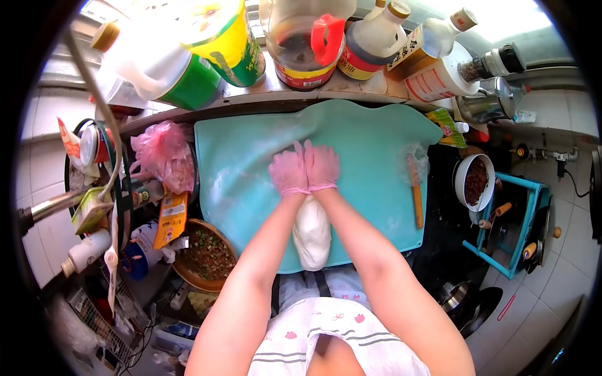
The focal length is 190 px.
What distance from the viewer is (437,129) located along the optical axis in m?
0.395

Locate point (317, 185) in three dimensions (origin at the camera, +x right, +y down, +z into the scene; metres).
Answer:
(0.012, -0.022, 0.445)

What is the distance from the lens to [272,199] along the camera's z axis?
51.2cm

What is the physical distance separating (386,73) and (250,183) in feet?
1.415

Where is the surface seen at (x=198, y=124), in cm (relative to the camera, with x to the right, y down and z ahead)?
(-30.3, -18.9, 42.5)

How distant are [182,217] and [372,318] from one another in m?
0.483

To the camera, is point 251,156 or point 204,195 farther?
point 204,195

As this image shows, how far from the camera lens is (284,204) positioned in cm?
41.8

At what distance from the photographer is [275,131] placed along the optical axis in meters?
0.449

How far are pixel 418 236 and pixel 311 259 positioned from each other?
383 millimetres

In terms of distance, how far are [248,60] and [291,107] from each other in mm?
228

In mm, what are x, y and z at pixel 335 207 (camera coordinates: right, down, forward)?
(49, 25, 404)

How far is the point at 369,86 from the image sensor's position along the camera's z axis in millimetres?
345

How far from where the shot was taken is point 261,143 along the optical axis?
0.437 metres

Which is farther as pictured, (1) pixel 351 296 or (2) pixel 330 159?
(1) pixel 351 296

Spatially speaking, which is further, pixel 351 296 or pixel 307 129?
pixel 351 296

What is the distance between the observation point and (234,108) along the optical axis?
40.7 cm

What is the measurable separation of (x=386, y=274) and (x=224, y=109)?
1.632ft

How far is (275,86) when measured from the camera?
0.336 metres

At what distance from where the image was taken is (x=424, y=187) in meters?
0.542

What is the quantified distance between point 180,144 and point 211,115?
0.353 ft
